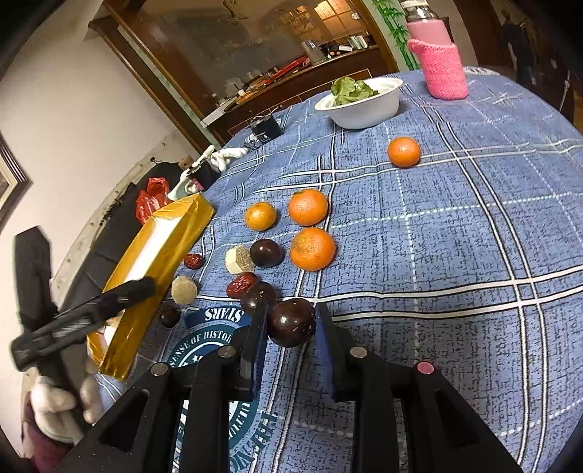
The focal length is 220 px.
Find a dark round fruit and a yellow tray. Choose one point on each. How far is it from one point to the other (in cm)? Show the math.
Dark round fruit: pixel (292, 322), depth ~ 10.9 cm
Yellow tray: pixel (164, 254), depth ~ 26.6 cm
Offset across the image ~ 16.9 cm
Depth offset = 26.6 - 10.9 = 15.7 cm
Total distance = sqrt(offset across the image**2 + depth offset**2) = sqrt(16.9**2 + 15.7**2) = 23.1 cm
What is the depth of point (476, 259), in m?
0.106
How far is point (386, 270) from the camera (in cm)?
14.2
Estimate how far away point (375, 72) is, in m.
0.772
